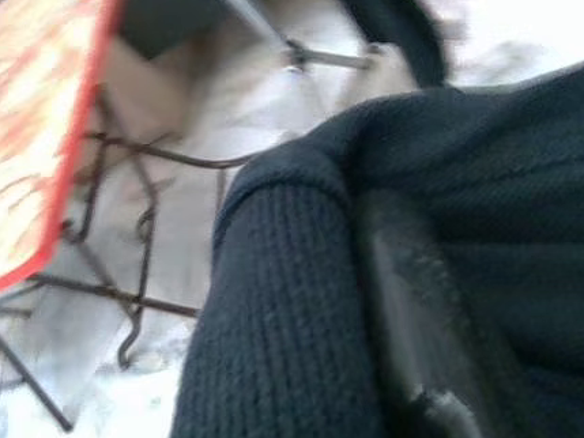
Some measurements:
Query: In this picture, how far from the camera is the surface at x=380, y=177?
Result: The surface at x=380, y=177 is at a depth of 0.09 m.
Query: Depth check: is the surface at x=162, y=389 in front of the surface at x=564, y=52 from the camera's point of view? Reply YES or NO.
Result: NO.
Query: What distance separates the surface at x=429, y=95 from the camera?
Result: The z-distance from the camera to the surface at x=429, y=95 is 0.11 m.
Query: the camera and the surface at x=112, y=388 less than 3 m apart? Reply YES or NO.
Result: YES.
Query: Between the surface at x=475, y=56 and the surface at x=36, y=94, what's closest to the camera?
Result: Comparing the surface at x=475, y=56 and the surface at x=36, y=94, the smaller distance from the camera belongs to the surface at x=36, y=94.
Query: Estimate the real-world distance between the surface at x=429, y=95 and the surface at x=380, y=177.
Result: Straight-line distance, the surface at x=429, y=95 to the surface at x=380, y=177: 0.02 m.
